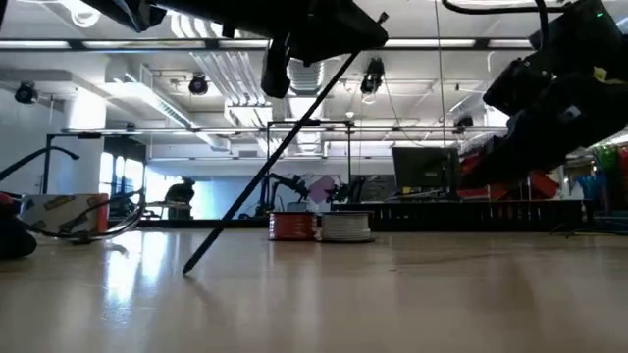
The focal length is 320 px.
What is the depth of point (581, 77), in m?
0.259
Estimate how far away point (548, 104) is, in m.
0.322
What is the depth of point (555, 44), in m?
0.343
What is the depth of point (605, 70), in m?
0.342
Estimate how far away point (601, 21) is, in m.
0.319
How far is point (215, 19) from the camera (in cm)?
25.7
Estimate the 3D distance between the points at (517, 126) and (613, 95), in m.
0.101
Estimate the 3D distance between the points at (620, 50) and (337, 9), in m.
0.312
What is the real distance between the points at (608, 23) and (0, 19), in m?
0.666
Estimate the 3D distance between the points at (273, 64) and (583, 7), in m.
0.315
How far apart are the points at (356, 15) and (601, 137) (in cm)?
22.3
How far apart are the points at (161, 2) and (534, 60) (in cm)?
34.7
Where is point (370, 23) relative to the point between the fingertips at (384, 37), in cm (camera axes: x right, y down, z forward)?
-1.6, -0.7, -1.6
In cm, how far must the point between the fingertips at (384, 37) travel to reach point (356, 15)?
3.9
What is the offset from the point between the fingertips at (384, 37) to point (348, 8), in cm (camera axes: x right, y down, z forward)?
-3.6, -1.5, -2.5
